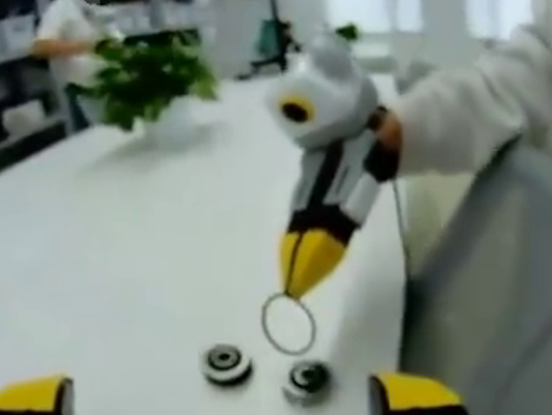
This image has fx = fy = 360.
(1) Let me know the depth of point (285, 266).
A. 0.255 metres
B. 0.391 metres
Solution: A. 0.255 metres
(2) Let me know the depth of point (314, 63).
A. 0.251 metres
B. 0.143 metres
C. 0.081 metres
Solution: A. 0.251 metres
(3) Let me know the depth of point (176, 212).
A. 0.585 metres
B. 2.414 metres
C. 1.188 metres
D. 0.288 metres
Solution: A. 0.585 metres
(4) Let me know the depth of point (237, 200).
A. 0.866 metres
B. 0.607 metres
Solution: B. 0.607 metres
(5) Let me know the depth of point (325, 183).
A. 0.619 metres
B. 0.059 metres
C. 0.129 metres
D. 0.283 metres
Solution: D. 0.283 metres
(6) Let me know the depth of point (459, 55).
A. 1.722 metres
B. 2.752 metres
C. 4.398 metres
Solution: C. 4.398 metres
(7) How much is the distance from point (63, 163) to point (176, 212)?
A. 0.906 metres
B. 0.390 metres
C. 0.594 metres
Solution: C. 0.594 metres
